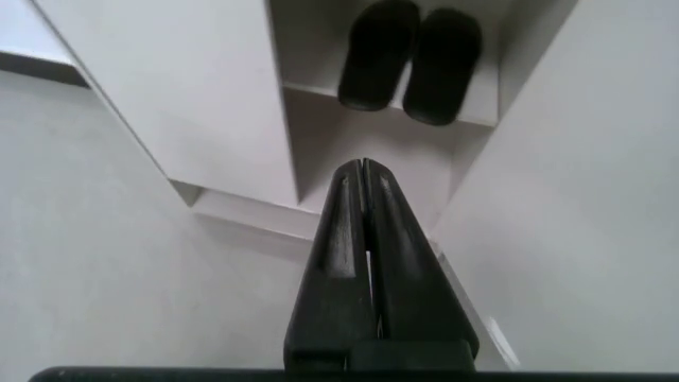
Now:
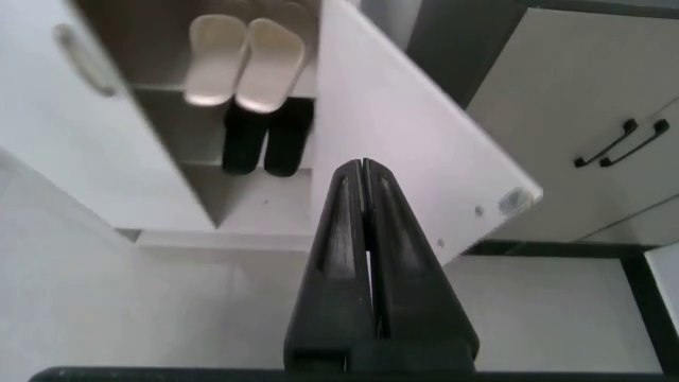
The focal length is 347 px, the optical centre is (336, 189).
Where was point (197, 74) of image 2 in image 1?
out of view
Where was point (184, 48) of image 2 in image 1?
out of view
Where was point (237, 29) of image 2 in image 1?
out of view
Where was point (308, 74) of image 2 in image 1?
out of view
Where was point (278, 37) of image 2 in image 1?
out of view
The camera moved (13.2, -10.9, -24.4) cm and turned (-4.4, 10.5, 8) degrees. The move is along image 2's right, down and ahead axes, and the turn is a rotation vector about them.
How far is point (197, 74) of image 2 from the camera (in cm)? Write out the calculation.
Same point in image 1: out of view, so can't triangulate
Estimated depth: about 54.3 cm
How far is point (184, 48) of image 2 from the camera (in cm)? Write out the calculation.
Same point in image 1: out of view, so can't triangulate
Estimated depth: about 59.0 cm
